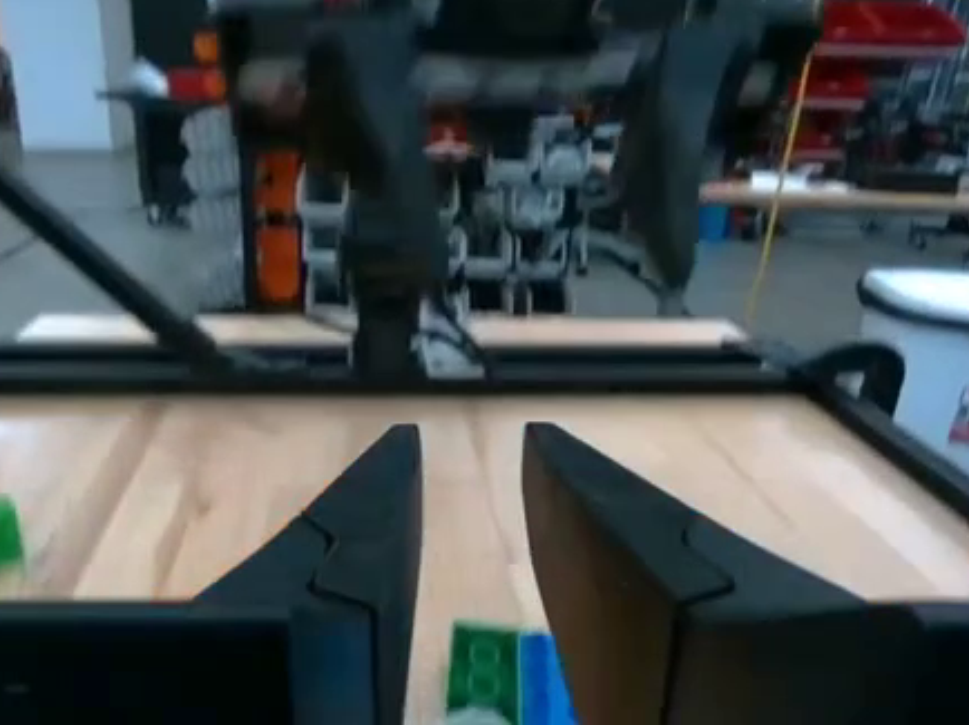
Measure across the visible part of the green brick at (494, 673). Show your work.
Actual size ≈ 3.0 cm
Edges: (449, 673), (519, 673)
Size in pixels = 519 − 449 = 70 px
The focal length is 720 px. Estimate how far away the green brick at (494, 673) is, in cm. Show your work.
Distance from the camera = focal length × actual size / size in pixels = 720 × 3.0 / 70 = 30.9 cm
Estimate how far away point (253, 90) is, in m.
0.224
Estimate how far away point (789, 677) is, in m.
0.044
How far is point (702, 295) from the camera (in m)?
3.264
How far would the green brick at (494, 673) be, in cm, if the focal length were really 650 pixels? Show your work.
Distance from the camera = focal length × actual size / size in pixels = 650 × 3.0 / 70 = 27.9 cm
